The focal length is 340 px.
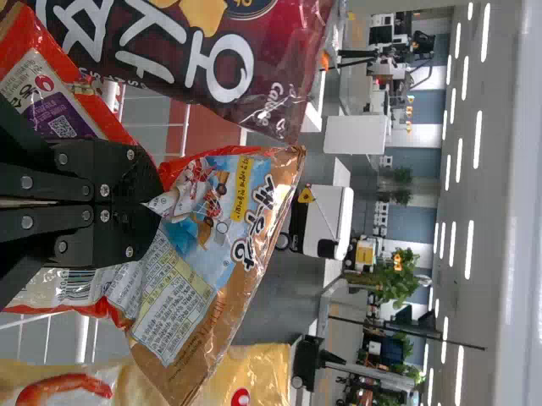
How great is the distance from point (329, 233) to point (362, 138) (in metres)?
2.15

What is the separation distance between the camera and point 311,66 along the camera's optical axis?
0.28 metres

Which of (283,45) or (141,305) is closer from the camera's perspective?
(141,305)

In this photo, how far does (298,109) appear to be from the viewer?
274mm

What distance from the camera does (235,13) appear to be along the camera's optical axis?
0.797 ft

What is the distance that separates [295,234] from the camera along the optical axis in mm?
3222

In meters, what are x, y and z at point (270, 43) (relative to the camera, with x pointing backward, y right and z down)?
(-0.254, -0.003, -0.121)

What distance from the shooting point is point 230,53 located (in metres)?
0.25

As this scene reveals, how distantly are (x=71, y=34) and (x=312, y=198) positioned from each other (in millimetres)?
3045

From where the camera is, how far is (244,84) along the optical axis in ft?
0.84

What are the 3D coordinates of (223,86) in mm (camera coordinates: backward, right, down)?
(-250, -39, -86)

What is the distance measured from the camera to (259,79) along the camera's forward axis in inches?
10.14

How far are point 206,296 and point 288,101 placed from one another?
0.17 meters

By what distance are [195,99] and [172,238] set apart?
0.12m

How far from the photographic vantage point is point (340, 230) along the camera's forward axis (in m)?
3.12

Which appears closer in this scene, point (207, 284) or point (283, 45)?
point (207, 284)

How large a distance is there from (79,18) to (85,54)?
23 mm

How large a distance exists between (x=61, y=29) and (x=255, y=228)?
0.646 feet

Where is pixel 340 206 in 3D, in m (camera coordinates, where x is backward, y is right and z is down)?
(-3.162, 0.617, 0.055)

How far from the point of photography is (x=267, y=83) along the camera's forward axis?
260 mm
